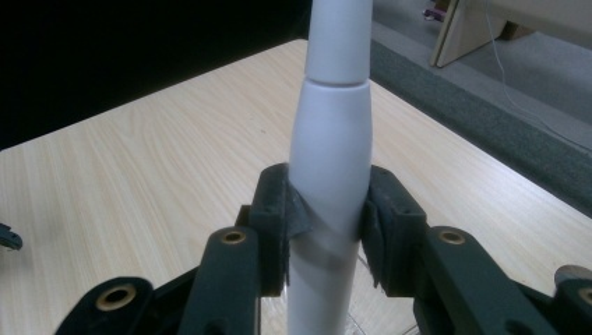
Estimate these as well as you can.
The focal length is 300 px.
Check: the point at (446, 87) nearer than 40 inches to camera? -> No.
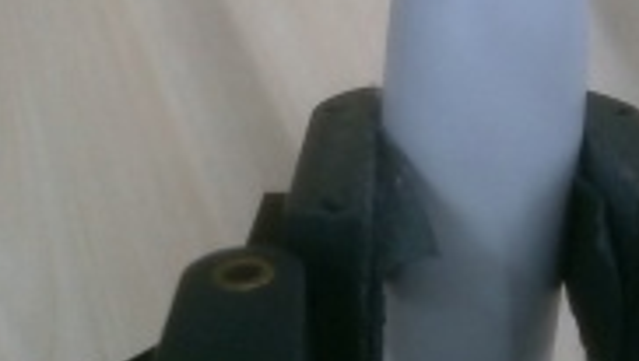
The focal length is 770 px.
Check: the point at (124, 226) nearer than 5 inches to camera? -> No.
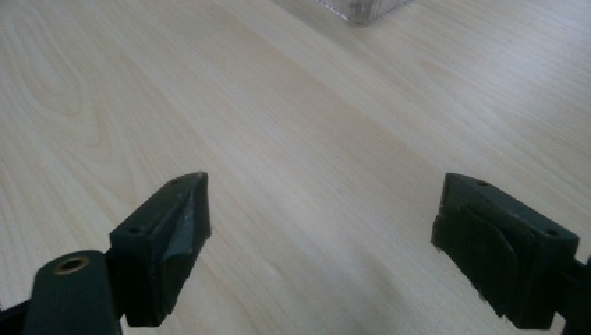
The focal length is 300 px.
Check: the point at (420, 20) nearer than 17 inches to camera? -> Yes.
